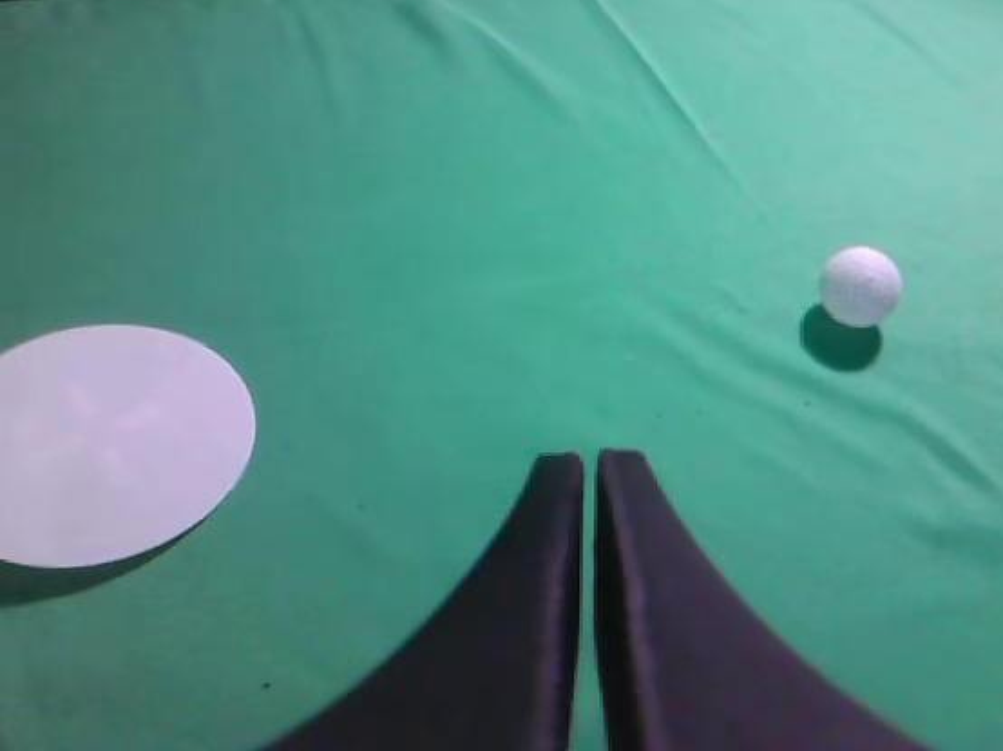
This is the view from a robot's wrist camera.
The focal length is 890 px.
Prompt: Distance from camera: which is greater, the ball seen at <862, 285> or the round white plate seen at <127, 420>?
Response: ball

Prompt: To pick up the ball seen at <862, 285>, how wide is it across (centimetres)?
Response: 4

